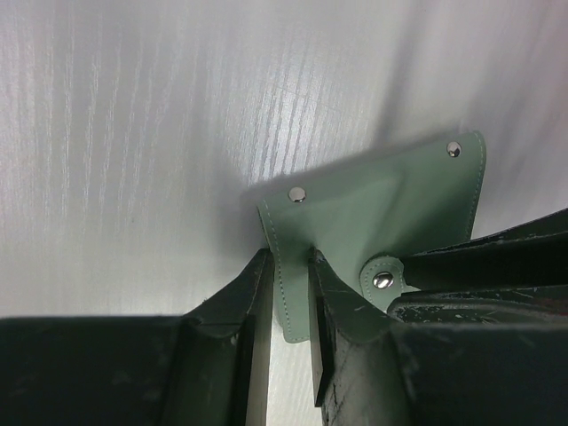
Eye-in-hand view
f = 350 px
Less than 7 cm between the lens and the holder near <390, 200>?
No
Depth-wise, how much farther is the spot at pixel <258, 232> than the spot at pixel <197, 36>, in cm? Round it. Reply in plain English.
That's about 4 cm.
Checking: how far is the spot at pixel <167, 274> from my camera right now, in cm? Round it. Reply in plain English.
The spot at pixel <167, 274> sits about 14 cm away.
